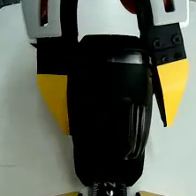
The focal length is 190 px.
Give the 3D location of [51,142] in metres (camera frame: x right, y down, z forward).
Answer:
(-0.040, 0.038, 0.155)

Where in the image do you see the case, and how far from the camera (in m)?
(108,108), 0.089 m

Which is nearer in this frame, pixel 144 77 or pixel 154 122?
pixel 144 77

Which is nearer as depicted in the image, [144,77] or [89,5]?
[144,77]

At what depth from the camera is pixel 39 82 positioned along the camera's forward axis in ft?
0.37

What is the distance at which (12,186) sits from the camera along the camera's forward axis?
4.99 inches

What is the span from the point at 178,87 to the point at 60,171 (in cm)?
10.7

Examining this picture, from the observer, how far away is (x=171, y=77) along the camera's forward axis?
0.10 m

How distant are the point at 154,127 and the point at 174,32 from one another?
0.09 metres

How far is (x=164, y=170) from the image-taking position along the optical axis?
134mm

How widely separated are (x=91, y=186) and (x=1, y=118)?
0.12 metres

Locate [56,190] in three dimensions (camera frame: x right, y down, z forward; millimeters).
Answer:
(-32, 69, 126)

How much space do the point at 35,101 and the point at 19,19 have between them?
0.848 ft

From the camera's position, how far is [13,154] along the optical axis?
0.15 meters

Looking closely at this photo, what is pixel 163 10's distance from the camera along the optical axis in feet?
0.30

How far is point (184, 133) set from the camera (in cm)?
15.6

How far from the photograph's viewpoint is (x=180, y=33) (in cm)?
9.7

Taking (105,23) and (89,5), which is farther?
(89,5)
